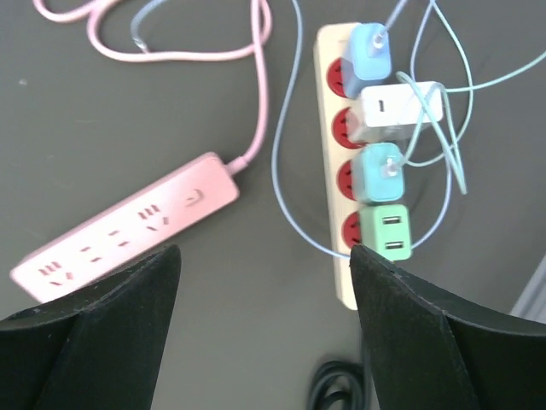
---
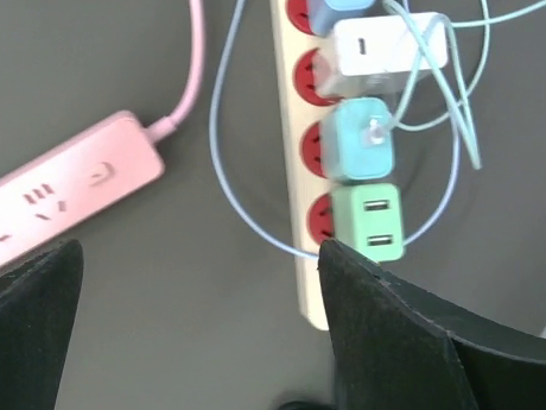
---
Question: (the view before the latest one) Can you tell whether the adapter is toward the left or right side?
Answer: Right.

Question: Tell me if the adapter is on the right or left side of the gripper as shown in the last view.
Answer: Right.

